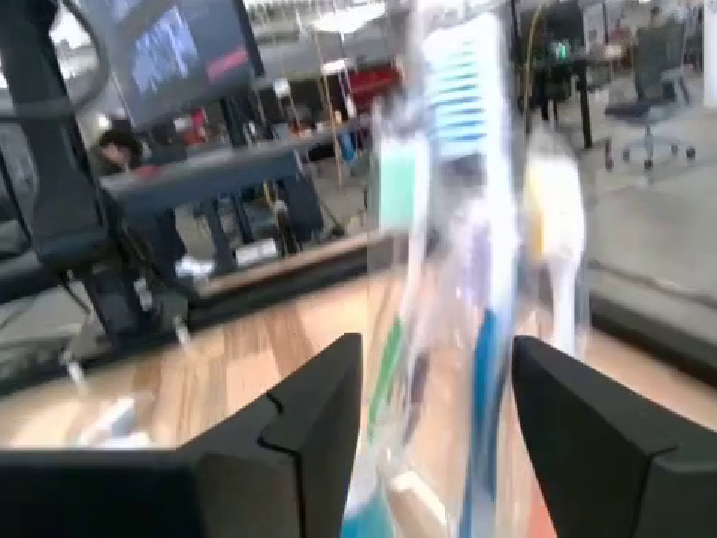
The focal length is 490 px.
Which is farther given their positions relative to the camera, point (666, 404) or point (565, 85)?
point (565, 85)

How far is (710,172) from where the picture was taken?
339.4cm

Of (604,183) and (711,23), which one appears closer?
(604,183)

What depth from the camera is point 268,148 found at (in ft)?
3.35

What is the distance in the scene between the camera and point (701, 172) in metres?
3.44

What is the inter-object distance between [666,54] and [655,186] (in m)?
1.01

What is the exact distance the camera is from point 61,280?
50.4 centimetres

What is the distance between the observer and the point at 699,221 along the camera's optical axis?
104.04 inches

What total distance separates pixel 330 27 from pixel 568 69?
2548 millimetres

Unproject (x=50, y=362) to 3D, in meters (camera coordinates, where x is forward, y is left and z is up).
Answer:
(0.516, 0.315, -0.096)

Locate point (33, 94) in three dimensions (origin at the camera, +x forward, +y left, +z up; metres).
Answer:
(0.446, 0.286, 0.154)

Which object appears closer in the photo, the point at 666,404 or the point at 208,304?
the point at 666,404

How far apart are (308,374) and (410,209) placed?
0.08m

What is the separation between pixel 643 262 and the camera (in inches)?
93.49

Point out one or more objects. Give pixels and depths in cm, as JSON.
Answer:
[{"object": "office chair", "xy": [647, 75], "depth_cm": 354.4}]

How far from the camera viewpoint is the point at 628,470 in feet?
0.20

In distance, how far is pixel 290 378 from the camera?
0.268 feet

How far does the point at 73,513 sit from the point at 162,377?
18.30 inches
